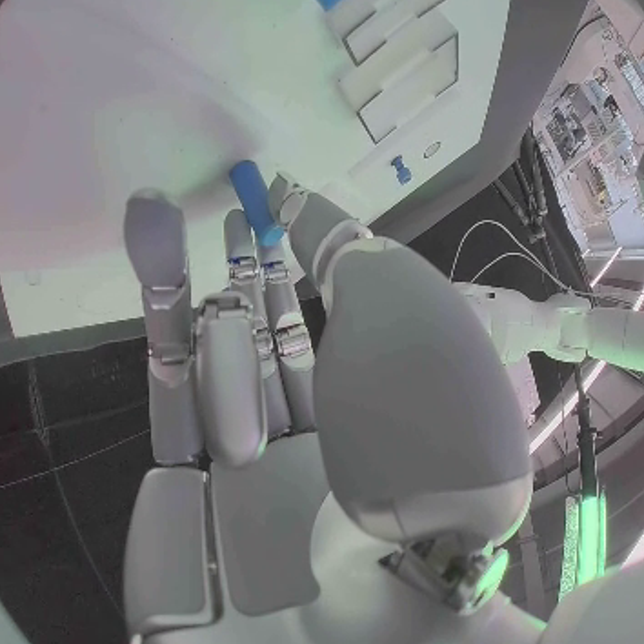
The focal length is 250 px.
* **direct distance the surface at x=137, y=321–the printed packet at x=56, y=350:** Not in view.
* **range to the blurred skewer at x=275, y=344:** Not in view.
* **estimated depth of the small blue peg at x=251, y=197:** 12.0 cm.
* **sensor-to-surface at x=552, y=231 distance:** 98.2 cm.
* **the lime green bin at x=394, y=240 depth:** Lime green bin not found.
